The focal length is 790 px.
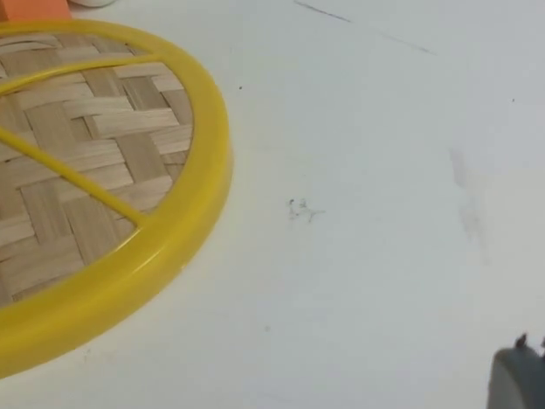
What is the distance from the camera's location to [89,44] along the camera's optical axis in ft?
1.27

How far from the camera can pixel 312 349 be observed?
0.27 m

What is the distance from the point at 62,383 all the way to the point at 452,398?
131 millimetres

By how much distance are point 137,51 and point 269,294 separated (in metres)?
0.15

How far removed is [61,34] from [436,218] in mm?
212

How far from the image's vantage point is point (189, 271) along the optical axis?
304 mm

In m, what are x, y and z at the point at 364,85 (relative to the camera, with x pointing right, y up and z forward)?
(0.044, 0.057, 0.382)

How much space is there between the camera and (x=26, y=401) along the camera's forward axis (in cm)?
26.6

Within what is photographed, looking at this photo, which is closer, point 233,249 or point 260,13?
point 233,249

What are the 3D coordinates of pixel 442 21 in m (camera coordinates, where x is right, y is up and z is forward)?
(0.087, 0.094, 0.417)

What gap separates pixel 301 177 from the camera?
338 mm

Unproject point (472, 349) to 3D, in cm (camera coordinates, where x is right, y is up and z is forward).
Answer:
(6.7, -4.8, 26.8)

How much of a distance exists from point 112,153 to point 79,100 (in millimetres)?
37

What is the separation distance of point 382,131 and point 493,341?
4.68 inches

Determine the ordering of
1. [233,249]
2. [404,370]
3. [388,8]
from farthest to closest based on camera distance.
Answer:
1. [388,8]
2. [233,249]
3. [404,370]

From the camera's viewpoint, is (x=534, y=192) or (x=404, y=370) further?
(x=534, y=192)

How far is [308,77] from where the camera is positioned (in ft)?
1.28

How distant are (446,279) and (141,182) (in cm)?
12.1

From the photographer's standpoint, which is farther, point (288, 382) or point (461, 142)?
point (461, 142)

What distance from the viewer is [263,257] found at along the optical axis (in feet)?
1.00

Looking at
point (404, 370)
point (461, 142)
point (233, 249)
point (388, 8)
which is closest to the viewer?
point (404, 370)

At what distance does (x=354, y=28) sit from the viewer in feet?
1.38

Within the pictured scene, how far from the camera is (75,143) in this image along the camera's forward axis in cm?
31.7
